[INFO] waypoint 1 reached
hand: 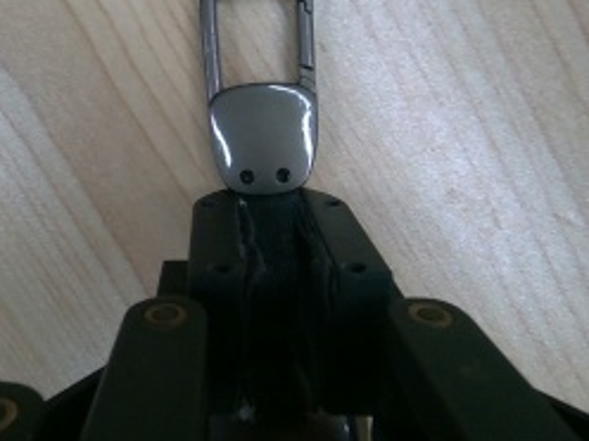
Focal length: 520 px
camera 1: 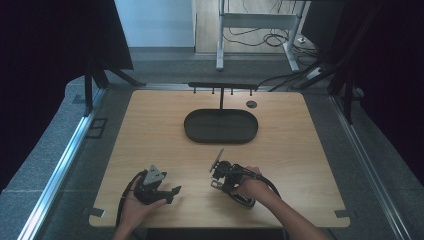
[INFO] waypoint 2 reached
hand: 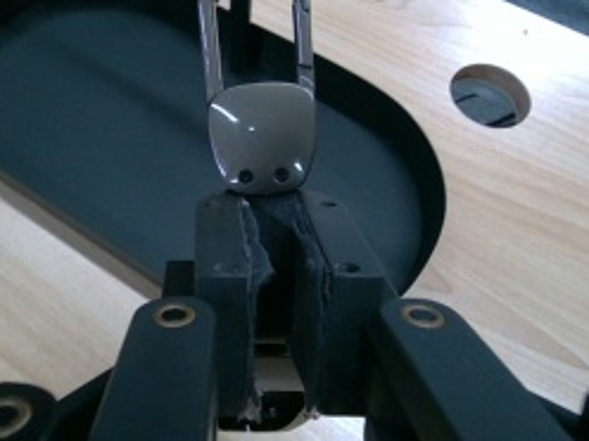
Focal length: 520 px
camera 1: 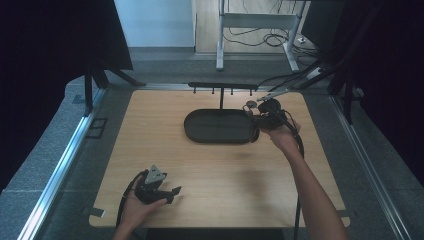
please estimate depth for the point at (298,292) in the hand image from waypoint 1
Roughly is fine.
9 centimetres
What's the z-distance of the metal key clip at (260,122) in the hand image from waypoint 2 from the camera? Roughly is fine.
11 centimetres
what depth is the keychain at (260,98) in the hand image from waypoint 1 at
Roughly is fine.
8 centimetres
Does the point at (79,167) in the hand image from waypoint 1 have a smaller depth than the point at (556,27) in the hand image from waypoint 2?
yes
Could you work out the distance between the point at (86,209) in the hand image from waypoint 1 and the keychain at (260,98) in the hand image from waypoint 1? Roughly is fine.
5 centimetres
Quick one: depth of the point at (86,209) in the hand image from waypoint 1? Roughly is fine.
10 centimetres
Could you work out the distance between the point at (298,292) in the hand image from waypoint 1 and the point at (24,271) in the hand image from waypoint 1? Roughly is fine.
6 centimetres
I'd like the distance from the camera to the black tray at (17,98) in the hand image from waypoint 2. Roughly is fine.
29 centimetres
